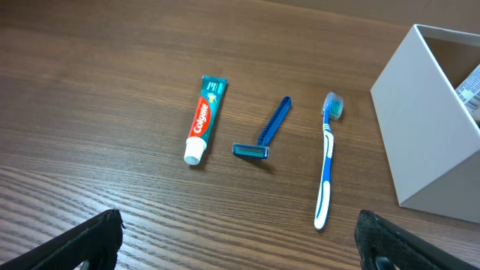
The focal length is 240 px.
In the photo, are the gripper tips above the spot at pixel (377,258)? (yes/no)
Yes.
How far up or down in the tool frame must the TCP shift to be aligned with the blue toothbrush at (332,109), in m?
Down by 0.036 m.
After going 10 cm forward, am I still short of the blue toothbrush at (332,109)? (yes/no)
Yes.
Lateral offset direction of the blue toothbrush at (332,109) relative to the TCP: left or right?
Right.
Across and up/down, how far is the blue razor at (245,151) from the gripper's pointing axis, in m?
Right by 0.005 m, down by 0.057 m.
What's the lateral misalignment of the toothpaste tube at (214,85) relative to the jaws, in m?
Left by 0.035 m.
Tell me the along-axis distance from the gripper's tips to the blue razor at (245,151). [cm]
15.5 cm.
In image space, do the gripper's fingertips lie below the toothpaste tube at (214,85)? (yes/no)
Yes.
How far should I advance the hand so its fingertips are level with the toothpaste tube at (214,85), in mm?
248 mm.
